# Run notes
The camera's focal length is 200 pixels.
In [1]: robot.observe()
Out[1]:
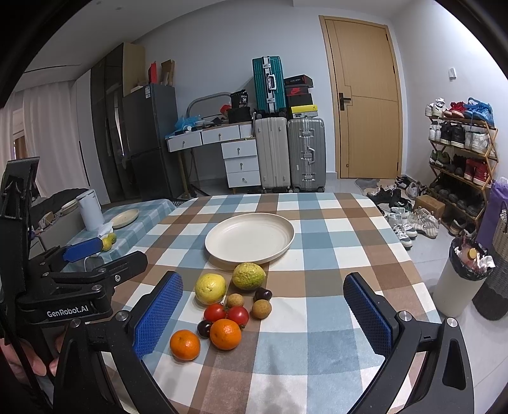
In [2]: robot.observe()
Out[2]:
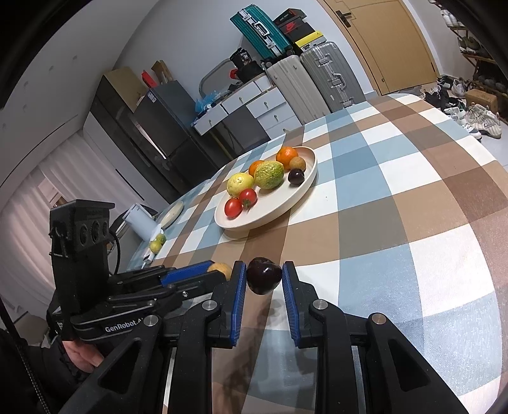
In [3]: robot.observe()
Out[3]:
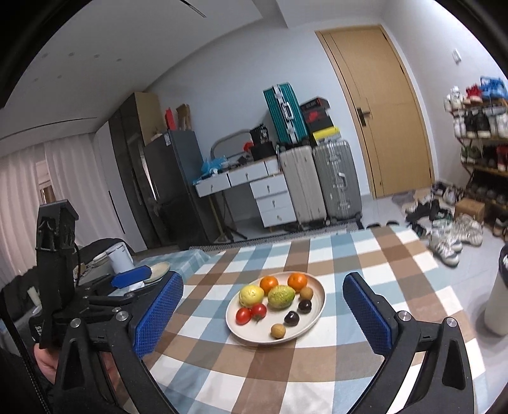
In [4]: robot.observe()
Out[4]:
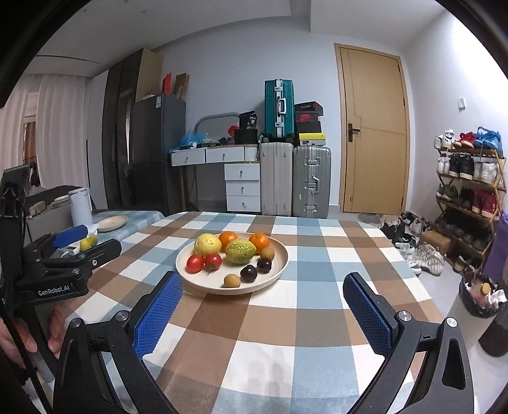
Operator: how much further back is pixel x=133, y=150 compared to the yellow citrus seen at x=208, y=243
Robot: Pixel x=133, y=150 sits 1538 millimetres further back.
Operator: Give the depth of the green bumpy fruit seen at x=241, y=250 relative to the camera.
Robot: About 324 millimetres from the camera.
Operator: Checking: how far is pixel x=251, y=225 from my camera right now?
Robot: Its depth is about 554 millimetres.
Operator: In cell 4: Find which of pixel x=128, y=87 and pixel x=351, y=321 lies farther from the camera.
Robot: I'd go with pixel x=128, y=87.
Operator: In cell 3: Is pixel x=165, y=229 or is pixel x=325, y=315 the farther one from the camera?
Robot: That would be pixel x=165, y=229.
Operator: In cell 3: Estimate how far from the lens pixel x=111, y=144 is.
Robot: I'd say 2241 millimetres.
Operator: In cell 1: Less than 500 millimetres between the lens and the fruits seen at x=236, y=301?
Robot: yes
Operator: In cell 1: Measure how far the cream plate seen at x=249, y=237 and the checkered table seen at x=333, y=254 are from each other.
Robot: Close to 194 millimetres.
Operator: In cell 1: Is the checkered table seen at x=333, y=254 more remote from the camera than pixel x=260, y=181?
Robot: no
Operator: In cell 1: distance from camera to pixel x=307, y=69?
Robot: I'd estimate 1710 millimetres.
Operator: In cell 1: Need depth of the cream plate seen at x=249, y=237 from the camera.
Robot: The depth is 453 millimetres.
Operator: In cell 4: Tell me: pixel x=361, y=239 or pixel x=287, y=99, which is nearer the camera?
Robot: Should be pixel x=361, y=239.
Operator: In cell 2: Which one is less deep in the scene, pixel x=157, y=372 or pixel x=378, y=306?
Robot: Pixel x=157, y=372, by the look of it.
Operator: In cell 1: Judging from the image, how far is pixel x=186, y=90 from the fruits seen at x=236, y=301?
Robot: That's roughly 2608 millimetres.
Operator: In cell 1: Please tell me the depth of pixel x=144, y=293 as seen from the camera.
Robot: It's 310 millimetres away.
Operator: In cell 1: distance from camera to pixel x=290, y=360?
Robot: The depth is 193 millimetres.
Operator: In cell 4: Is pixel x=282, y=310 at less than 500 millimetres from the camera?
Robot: yes
